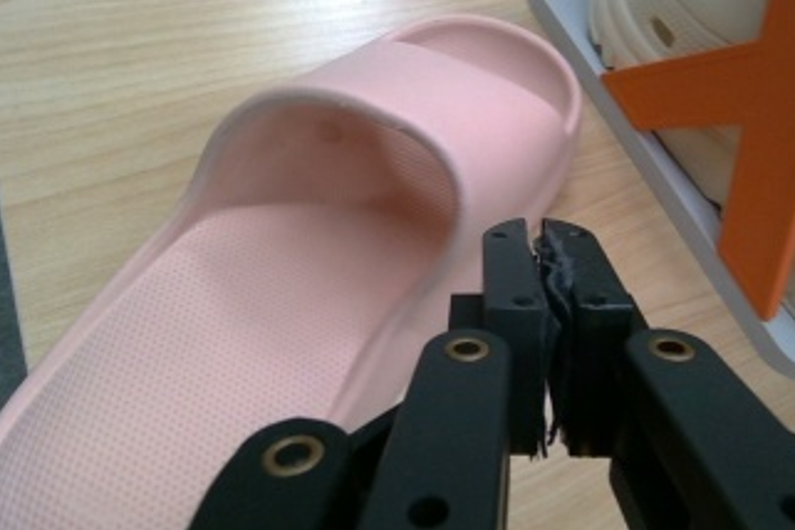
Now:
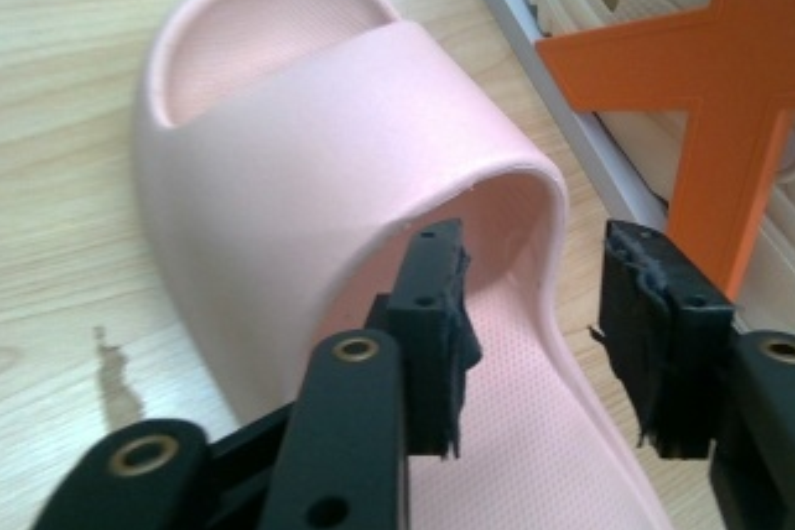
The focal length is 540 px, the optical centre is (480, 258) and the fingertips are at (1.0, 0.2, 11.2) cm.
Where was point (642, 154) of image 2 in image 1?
[697, 165]
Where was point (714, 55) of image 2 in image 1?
[762, 79]
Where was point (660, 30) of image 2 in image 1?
[715, 61]
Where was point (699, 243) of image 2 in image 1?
[752, 239]
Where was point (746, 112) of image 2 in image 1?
[792, 123]
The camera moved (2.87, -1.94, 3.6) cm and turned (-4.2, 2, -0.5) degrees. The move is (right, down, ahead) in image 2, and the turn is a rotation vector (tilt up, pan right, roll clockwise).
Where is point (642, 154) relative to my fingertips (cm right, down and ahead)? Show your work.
Same point in image 1: (697, 165)
Lens distortion: small
Without the rotation = (697, 165) rotated by (4.2, -2, 0.5) degrees = (679, 127)
Disparity in x = 679 - 642 = 37 px
Pixels from centre = 679 - 480 = 199 px
Depth = (focal length × move right - pixels from centre × move ahead) / disparity = (540 × 2.87 - 199 × 3.6) / 37 = (1549.8 - 716.4) / 37 = 833.4 / 37 = 22.5 cm
Right of the camera = (x - centre x) × depth / focal length = (642 - 480) × 22.5 / 540 = 6.8 cm
Down from the camera = (y - centre y) × depth / focal length = (154 - 258) × 22.5 / 540 = -4.3 cm
Offset = (right, down, depth) - fingertips = (6.8, -4.3, 22.5) - (1.0, 0.2, 11.2) = (5.8, -4.5, 11.3) cm
If I closed now, would that point be between the fingertips? no
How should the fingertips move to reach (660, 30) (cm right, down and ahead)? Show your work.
Same point in image 1: (715, 61)
Lens distortion: small
Without the rotation = (715, 61) rotated by (4.2, -2, 0.5) degrees = (701, 20)
Disparity in x = 701 - 660 = 41 px
Pixels from centre = 701 - 480 = 221 px
Depth = (focal length × move right - pixels from centre × move ahead) / disparity = (540 × 2.87 - 221 × 3.6) / 41 = (1549.8 - 795.6) / 41 = 754.2 / 41 = 18.4 cm
Right of the camera = (x - centre x) × depth / focal length = (660 - 480) × 18.4 / 540 = 6.1 cm
Down from the camera = (y - centre y) × depth / focal length = (30 - 258) × 18.4 / 540 = -7.8 cm
Offset = (right, down, depth) - fingertips = (6.1, -7.8, 18.4) - (1.0, 0.2, 11.2) = (5.1, -8.0, 7.2) cm
If I closed now, would that point be between the fingertips? no
